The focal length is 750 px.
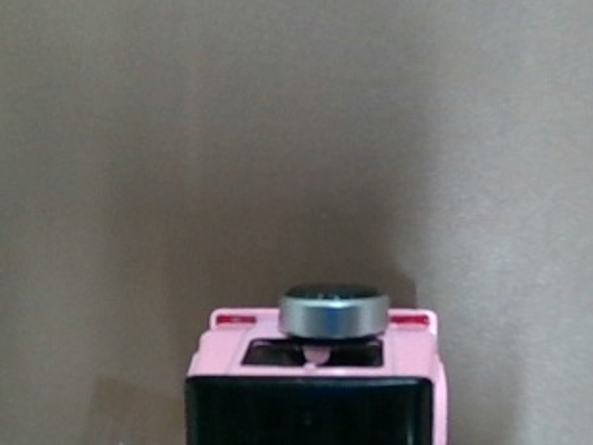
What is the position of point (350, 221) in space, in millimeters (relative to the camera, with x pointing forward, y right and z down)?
(173, 13, 0)

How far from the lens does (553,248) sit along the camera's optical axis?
0.17 metres

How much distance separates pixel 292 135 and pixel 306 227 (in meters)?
0.02

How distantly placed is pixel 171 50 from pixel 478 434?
0.377 feet

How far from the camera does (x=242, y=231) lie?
0.17 m

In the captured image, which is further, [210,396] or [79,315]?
[79,315]

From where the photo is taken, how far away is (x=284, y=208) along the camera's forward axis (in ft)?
0.57

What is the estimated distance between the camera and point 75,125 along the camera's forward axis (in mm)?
177

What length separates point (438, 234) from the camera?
0.565 ft

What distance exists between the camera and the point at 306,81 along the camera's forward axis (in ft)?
0.57

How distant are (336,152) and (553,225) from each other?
54 millimetres

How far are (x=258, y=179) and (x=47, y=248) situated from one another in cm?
5.1

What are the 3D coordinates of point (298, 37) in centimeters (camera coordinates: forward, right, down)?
(17.3, 0.1, -4.2)

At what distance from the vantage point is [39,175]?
0.18 meters

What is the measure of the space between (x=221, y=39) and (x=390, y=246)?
61mm

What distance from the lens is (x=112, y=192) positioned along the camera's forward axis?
17.6cm

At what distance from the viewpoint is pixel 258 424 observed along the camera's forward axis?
0.13 metres

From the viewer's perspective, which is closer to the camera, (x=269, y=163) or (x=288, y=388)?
(x=288, y=388)

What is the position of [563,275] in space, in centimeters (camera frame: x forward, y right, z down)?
(17.1, 6.3, 1.2)

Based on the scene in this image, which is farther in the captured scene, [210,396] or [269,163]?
[269,163]

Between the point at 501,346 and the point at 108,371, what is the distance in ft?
0.30
